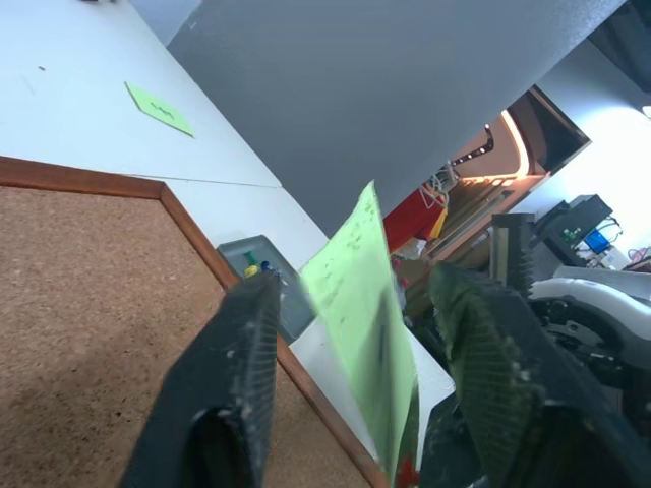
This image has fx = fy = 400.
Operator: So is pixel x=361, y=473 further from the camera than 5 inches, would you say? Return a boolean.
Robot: true
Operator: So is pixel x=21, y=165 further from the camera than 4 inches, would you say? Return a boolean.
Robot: true
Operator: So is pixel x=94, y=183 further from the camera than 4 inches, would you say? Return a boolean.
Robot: true
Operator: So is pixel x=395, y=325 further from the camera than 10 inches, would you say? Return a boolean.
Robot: false
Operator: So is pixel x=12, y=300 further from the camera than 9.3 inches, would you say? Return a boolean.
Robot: false
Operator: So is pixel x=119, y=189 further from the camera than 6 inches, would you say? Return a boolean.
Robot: true
